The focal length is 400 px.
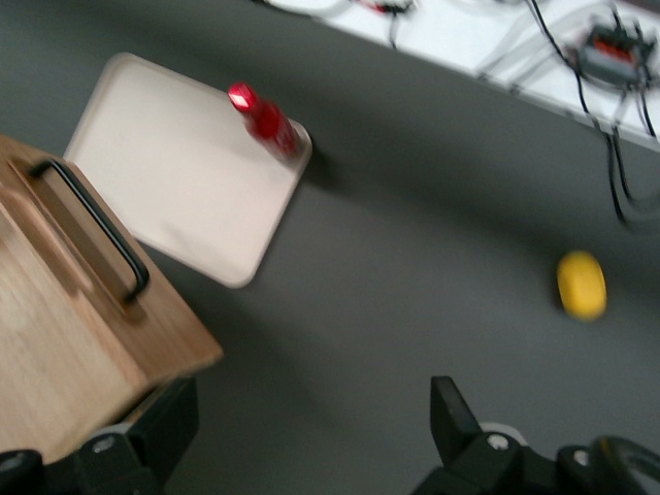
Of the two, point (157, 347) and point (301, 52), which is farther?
point (301, 52)

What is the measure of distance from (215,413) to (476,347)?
41.0 centimetres

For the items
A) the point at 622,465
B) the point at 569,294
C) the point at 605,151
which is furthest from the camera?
the point at 605,151

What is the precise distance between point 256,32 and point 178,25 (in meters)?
0.14

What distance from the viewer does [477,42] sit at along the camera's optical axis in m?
0.59

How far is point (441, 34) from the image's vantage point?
1.952 ft

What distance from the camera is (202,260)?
0.63 meters

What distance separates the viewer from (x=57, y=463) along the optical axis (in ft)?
0.32

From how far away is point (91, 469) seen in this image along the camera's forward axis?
3.40 inches

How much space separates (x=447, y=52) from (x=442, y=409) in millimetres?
601

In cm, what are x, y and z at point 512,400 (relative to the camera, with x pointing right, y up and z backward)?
(25.1, -21.6, -55.9)

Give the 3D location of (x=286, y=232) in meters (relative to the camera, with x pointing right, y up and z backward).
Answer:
(-0.075, 0.024, -0.615)

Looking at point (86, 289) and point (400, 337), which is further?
point (400, 337)

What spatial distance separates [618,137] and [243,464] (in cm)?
73.1

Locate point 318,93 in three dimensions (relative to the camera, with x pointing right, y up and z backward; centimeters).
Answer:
(-2.6, 24.2, -61.9)

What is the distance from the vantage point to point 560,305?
1.828 feet

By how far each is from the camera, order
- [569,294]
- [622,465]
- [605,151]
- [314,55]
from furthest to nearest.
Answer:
[314,55]
[605,151]
[569,294]
[622,465]

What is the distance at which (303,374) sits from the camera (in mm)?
600

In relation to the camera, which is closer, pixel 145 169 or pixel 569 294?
pixel 569 294

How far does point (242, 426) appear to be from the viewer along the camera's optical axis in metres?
0.61

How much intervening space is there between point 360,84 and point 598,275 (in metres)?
0.43

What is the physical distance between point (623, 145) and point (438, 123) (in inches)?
10.19

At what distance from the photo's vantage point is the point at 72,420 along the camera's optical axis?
0.984 feet
